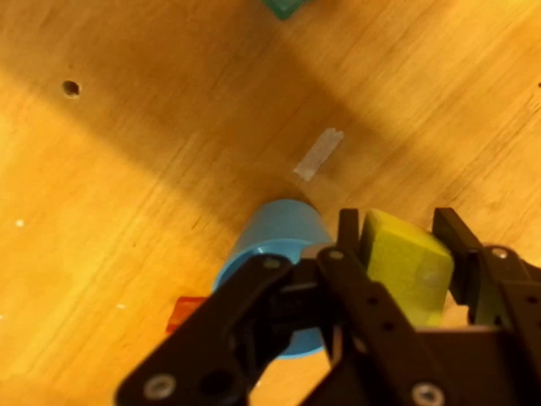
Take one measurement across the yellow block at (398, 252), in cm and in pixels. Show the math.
Real span ≈ 4.3 cm
Endpoints: (366, 216), (443, 302)
Span in pixels = √((443 − 366)² + (302 − 216)²) = 115 px
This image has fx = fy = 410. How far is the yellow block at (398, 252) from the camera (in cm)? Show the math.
Depth = focal length × real span / span in pixels = 410 × 4.3 / 115 = 15.3 cm
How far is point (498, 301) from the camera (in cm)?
10.1
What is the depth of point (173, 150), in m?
0.28
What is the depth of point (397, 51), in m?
0.27
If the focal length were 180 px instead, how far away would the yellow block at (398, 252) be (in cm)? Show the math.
Depth = focal length × real span / span in pixels = 180 × 4.3 / 115 = 6.7 cm
